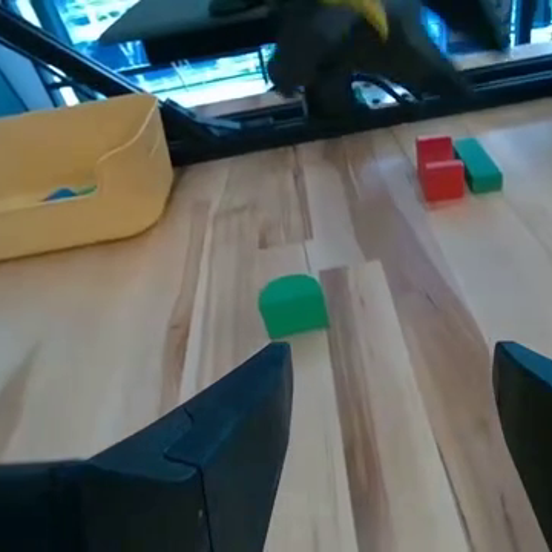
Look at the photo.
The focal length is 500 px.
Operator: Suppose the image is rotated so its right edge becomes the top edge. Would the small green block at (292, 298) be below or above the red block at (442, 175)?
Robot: below
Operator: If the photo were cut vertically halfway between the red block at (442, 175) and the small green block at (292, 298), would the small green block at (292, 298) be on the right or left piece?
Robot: left
